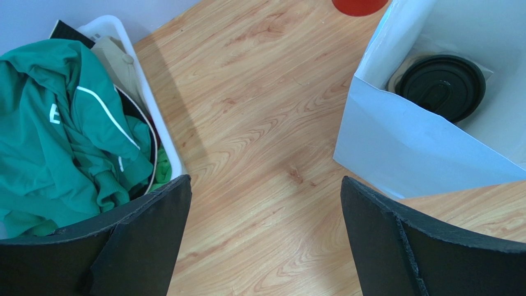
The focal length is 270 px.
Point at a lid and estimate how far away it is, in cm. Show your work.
Pixel: (442, 82)
Edges: (410, 66), (480, 101)
Size in the image = √((480 − 410)² + (101 − 66)²) = 78 px
True size ≈ 8.7 cm
Depth = focal length × true size ÷ size in the image = 270 × 8.7 ÷ 78 = 30.1 cm
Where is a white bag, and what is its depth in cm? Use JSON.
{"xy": [421, 156], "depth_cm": 21.1}
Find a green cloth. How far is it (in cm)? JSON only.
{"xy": [75, 147], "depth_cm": 34.7}
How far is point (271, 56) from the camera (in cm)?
49.3
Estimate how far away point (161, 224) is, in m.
0.106
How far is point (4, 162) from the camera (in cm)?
34.3
